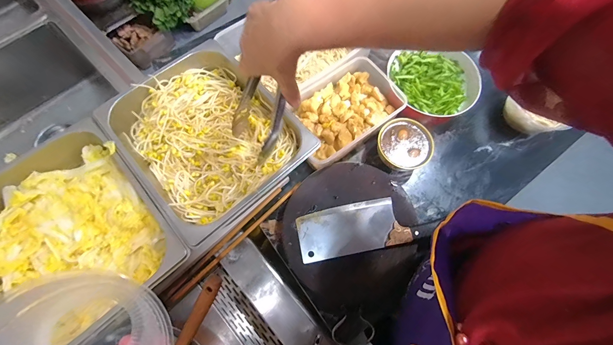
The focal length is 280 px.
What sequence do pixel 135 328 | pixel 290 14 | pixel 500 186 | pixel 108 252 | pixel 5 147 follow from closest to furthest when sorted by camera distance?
pixel 290 14
pixel 135 328
pixel 108 252
pixel 500 186
pixel 5 147

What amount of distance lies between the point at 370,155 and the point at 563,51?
1.343 ft

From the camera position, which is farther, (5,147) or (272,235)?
(5,147)

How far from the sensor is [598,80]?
0.595 ft

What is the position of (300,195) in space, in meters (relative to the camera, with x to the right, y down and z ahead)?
(-0.010, 0.043, 0.519)

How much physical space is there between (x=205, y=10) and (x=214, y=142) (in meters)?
1.645

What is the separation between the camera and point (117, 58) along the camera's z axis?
669mm

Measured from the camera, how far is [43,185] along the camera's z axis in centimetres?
48.3

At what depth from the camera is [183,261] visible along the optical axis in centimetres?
40.2

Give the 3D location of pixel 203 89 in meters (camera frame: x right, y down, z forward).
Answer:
(-0.205, -0.165, 0.556)

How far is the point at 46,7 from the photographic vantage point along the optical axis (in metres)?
0.728

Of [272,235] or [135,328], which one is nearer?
[135,328]

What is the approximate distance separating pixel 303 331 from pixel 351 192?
0.825 feet

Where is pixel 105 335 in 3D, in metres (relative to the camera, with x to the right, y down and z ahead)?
(-0.275, 0.223, 0.383)

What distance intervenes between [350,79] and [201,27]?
62.02 inches

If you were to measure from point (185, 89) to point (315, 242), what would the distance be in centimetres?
38.4

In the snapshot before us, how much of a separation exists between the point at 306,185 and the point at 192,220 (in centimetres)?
20.6

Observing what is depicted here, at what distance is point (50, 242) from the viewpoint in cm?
45.1

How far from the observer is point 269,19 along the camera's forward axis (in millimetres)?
264

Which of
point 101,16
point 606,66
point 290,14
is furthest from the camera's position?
point 101,16

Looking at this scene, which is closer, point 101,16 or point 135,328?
point 135,328

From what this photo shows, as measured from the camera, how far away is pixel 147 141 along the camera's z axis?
0.521 m

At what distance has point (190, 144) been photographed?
0.503 metres
